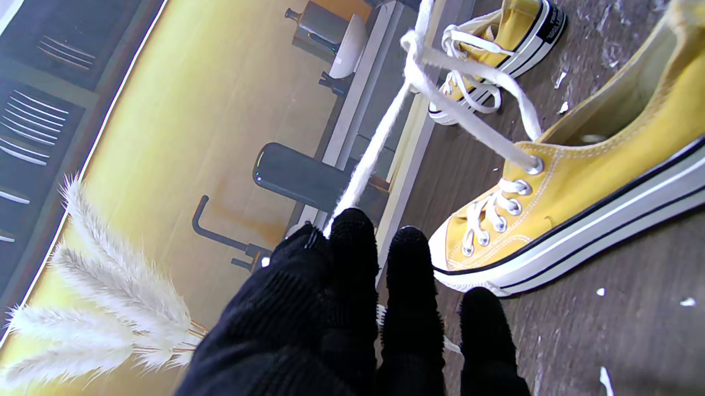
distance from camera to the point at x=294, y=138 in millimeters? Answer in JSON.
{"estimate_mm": 546}
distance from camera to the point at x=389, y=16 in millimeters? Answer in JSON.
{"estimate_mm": 606}
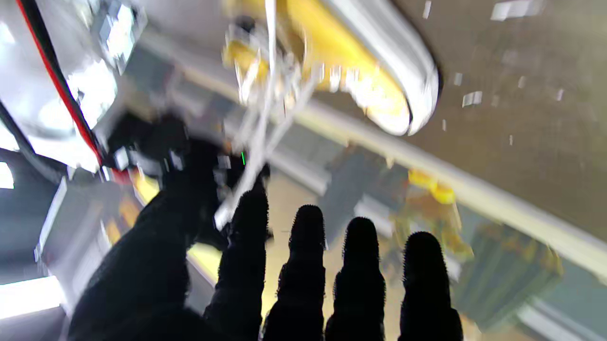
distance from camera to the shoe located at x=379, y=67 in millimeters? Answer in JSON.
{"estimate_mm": 207}
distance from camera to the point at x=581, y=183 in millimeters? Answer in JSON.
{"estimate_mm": 268}
